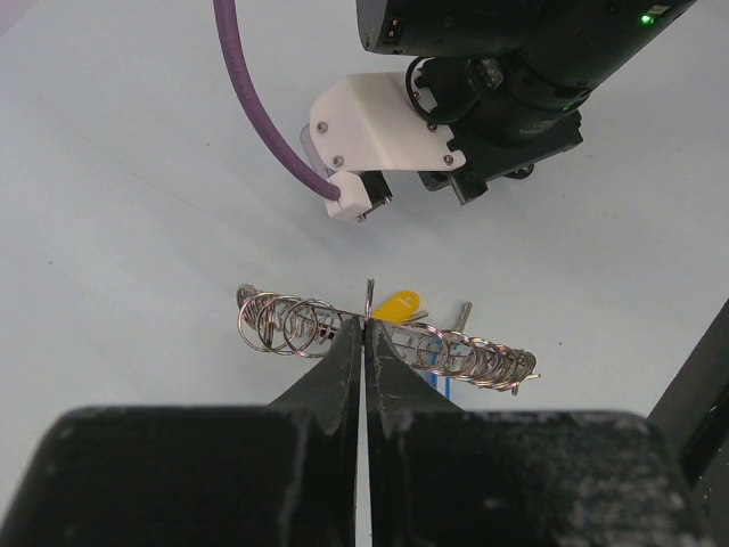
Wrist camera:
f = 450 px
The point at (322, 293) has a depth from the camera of 35 centimetres.
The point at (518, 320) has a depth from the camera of 32 centimetres.
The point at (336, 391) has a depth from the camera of 9 centimetres.
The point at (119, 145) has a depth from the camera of 41 centimetres.
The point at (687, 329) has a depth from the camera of 31 centimetres.
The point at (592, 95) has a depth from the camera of 36 centimetres.
